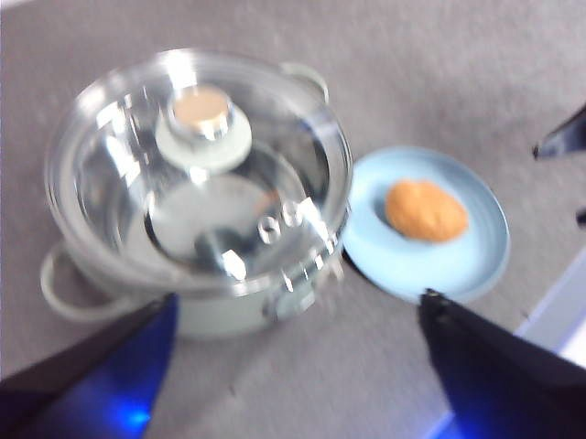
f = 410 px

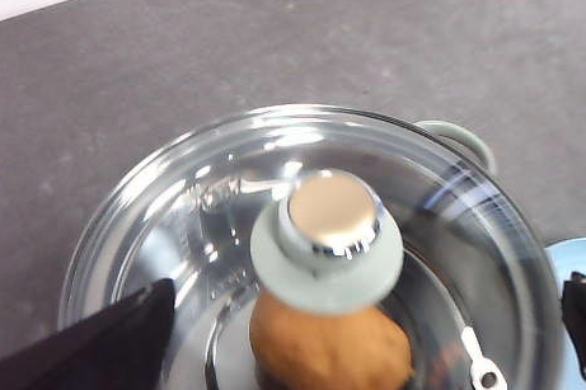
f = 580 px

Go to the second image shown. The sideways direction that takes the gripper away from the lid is left.
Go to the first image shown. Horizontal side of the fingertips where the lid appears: left
